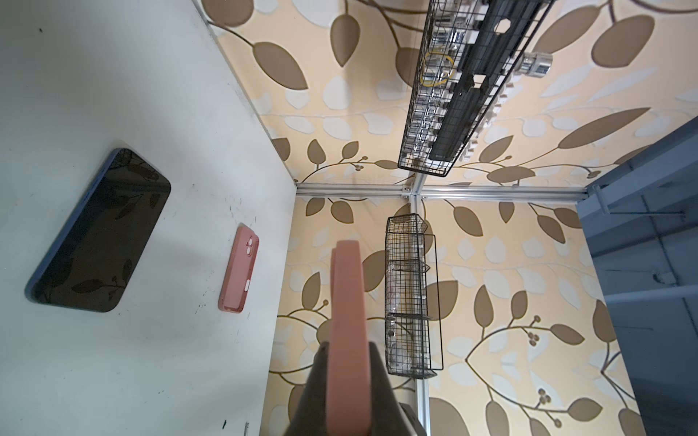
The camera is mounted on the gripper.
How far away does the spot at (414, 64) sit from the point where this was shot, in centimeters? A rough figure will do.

I'd estimate 45 cm.

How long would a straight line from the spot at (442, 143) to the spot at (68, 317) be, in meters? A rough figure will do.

Approximately 0.47 m.

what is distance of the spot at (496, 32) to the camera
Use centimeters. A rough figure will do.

Looks like 24 cm.

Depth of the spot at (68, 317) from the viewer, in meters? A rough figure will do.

0.22 m from the camera.

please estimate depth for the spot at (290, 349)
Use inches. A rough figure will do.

The spot at (290, 349) sits about 28 in away.

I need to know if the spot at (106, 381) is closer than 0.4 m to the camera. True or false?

true

